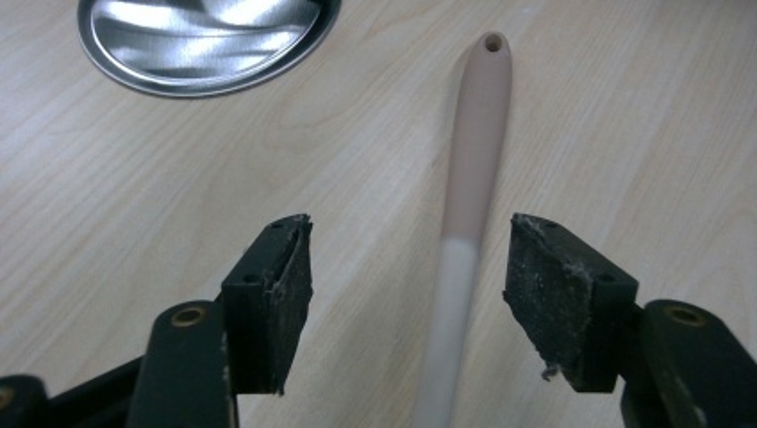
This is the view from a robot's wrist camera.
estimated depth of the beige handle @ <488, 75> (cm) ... 19.1
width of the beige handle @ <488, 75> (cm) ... 2.2
